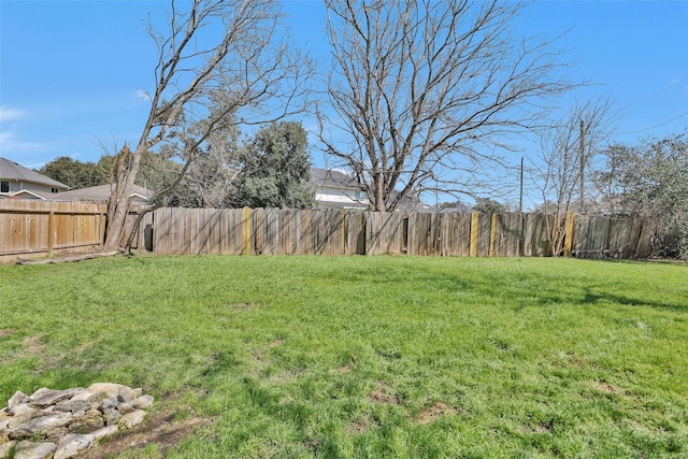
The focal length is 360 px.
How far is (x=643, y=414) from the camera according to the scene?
2.13 metres

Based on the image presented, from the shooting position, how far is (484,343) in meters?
3.23

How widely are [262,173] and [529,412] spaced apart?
15659 millimetres

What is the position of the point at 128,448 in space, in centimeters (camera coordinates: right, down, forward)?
(-113, 114, 185)

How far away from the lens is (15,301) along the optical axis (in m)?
4.54

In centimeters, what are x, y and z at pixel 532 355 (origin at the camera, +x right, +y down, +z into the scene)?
(158, 105, 298)

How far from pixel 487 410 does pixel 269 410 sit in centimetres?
133

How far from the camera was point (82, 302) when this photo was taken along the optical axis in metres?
4.59

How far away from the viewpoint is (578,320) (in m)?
3.91

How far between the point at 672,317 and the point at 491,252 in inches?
272

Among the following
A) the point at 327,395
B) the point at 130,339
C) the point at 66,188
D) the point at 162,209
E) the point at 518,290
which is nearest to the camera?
the point at 327,395

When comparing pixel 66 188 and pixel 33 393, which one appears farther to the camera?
pixel 66 188

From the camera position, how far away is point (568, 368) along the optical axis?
9.04 ft

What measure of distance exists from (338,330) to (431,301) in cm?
162

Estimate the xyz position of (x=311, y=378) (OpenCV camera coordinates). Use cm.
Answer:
(-24, 109, 260)

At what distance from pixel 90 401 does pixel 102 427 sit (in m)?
0.24

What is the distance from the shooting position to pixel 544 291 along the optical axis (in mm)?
5309

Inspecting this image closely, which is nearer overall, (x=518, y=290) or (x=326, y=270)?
(x=518, y=290)

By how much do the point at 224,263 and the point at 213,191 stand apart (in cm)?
856

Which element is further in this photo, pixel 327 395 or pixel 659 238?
pixel 659 238

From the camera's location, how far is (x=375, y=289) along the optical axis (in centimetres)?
543

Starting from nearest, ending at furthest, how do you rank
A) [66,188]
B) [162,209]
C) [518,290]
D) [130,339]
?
[130,339] < [518,290] < [162,209] < [66,188]

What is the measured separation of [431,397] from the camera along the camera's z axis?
7.64ft
